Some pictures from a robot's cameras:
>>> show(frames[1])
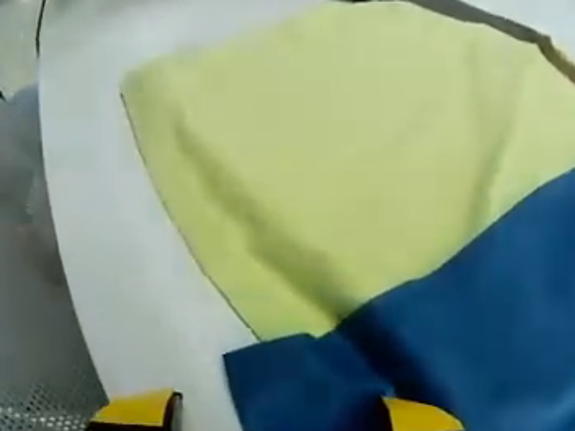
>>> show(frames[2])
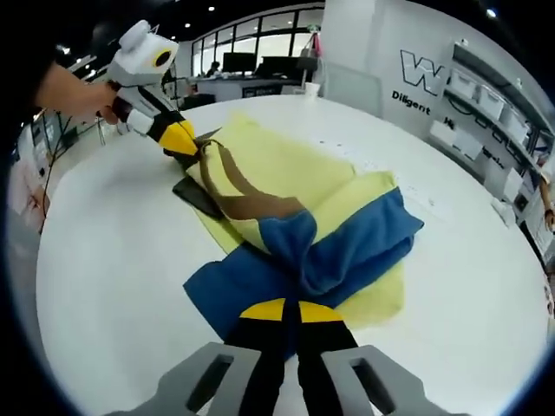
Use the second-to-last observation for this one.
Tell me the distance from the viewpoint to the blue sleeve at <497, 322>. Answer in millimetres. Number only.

120

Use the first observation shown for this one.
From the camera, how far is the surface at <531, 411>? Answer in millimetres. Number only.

96

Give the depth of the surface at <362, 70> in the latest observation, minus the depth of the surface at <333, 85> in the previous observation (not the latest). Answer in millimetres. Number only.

1368

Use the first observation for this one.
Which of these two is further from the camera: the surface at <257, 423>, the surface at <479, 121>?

surface at <479, 121>

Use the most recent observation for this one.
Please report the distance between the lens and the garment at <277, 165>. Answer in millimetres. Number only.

220

